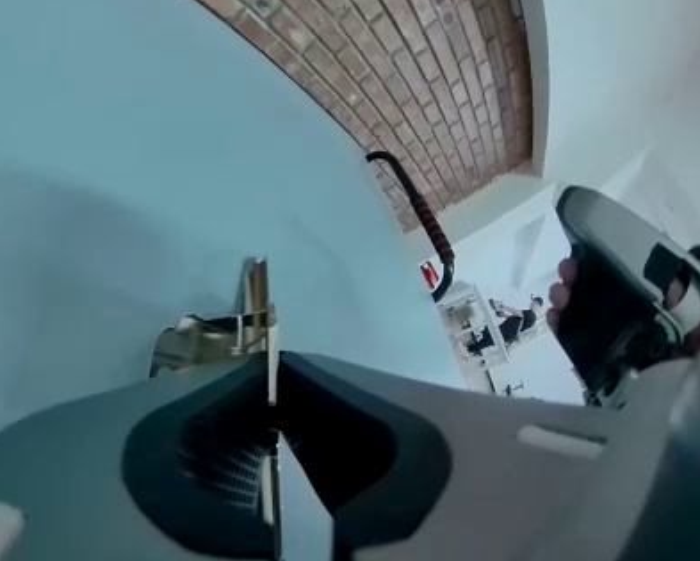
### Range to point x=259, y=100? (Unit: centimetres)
31.4 cm from the camera.

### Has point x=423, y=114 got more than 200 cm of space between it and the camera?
No.

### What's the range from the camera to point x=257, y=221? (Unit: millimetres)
Roughly 205 mm.

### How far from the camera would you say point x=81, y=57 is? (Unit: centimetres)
Roughly 8.3 cm.

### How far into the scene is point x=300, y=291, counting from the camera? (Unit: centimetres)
That's 22.1 cm.

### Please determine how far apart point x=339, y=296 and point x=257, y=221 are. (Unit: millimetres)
Around 114 mm, point to point.

